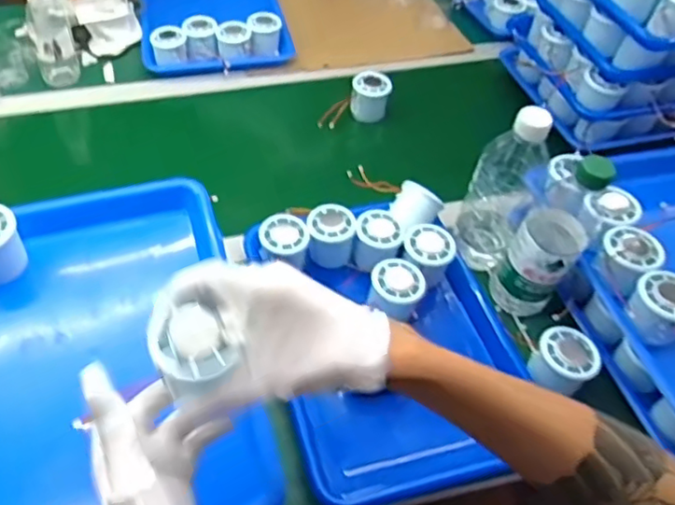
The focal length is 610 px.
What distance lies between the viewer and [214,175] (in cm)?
128.6

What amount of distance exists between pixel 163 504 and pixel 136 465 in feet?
0.081

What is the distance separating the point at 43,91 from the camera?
0.924 meters

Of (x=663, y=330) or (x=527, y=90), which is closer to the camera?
(x=663, y=330)

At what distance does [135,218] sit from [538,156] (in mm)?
430

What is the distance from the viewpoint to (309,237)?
2.350 ft

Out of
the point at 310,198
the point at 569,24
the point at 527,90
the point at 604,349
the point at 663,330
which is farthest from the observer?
the point at 310,198

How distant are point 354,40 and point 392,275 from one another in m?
0.686

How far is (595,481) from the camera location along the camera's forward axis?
0.414 metres

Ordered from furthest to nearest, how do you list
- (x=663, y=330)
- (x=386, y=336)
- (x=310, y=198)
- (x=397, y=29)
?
(x=310, y=198), (x=397, y=29), (x=663, y=330), (x=386, y=336)

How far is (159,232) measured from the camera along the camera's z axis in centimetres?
62.5

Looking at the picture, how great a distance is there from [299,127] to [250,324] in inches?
35.55

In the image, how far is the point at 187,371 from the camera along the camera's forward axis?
14.07 inches

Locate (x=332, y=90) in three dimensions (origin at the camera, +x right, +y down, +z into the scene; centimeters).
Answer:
(-1.1, -31.2, 115.3)

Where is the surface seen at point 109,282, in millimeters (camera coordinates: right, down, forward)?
(-235, 30, 616)

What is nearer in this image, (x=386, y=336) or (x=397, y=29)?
(x=386, y=336)

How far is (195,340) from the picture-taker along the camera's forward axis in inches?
14.41

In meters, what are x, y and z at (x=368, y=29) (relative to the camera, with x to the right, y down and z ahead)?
(0.059, -0.441, 1.184)

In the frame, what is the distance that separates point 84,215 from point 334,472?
347mm

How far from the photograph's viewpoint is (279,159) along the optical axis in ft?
4.132

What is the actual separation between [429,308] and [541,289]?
0.148 m

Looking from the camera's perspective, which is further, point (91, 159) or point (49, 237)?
point (91, 159)

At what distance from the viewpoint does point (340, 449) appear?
63.9cm
